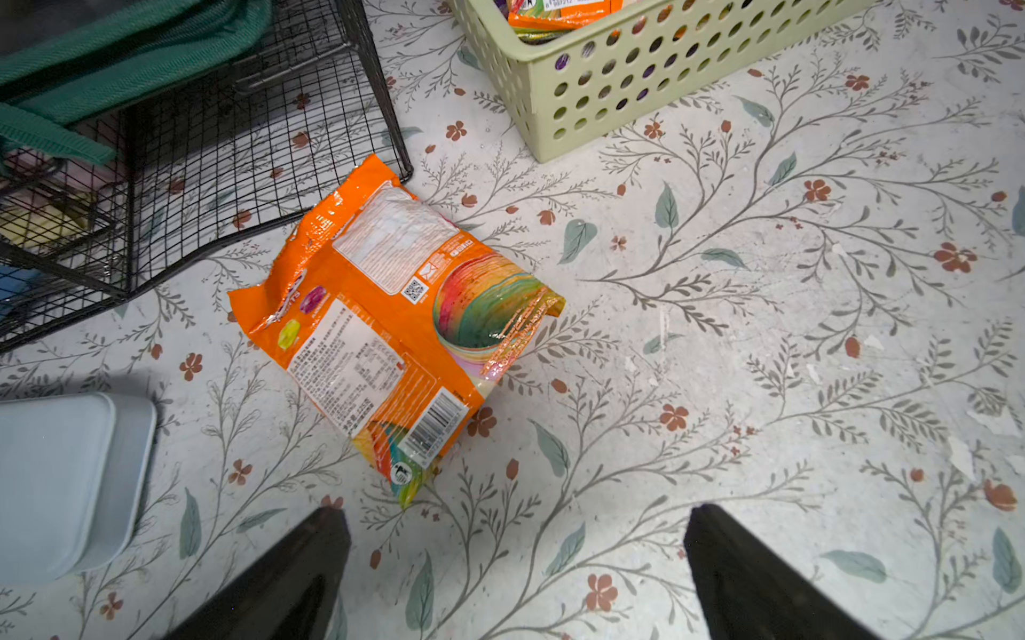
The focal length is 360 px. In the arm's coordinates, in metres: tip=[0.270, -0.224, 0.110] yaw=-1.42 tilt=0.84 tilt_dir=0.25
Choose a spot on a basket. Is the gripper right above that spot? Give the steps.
Basket: pixel (578, 85)
Where the gripper would land: (533, 494)
Gap right in the image ≈ 0.034 m
Gap up in the image ≈ 0.201 m
Image right, in the arm's axes = (cos(yaw), sin(yaw)) = (cos(-1.42), sin(-1.42)) = (0.150, -0.989)
Image up, in the arm's axes = (-sin(yaw), cos(yaw)) = (0.989, 0.150)
Move = gap right × image right + gap up × image up = 0.034 × (0.150, -0.989) + 0.201 × (0.989, 0.150) = (0.204, -0.003) m
New position = tip + move = (0.270, -0.224) + (0.204, -0.003) = (0.474, -0.227) m
Length of the move = √(0.204² + (-0.003)²) = 0.204 m
Lined up (within 0.02 m)? 0.204 ≥ 0.02, so no
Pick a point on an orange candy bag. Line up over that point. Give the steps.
Orange candy bag: pixel (396, 316)
Where the gripper would land: (533, 494)
Gap right in the image ≈ -0.070 m
Gap up in the image ≈ 0.084 m
Image right, in the arm's axes = (cos(yaw), sin(yaw)) = (cos(-1.42), sin(-1.42)) = (0.150, -0.989)
Image up, in the arm's axes = (-sin(yaw), cos(yaw)) = (0.989, 0.150)
Move = gap right × image right + gap up × image up = -0.070 × (0.150, -0.989) + 0.084 × (0.989, 0.150) = (0.073, 0.082) m
New position = tip + move = (0.270, -0.224) + (0.073, 0.082) = (0.343, -0.142) m
Length of the move = √(0.073² + 0.082²) = 0.110 m
Lined up already (within 0.02 m)? 0.110 ≥ 0.02, so no
